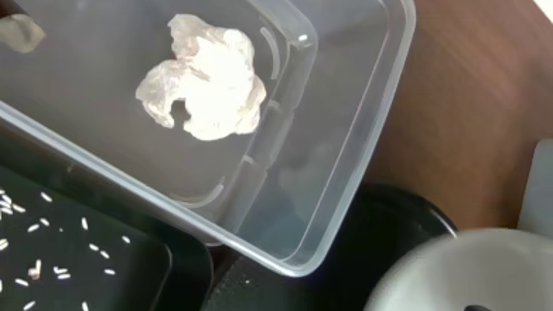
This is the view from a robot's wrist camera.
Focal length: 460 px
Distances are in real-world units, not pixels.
how far away is point (456, 228) from point (399, 19)
Answer:
24.2 centimeters
how far away is point (327, 92) from point (422, 113)
Answer:
17.7 centimeters
how far away is point (173, 14) from point (521, 215)
Answer:
45.9 centimeters
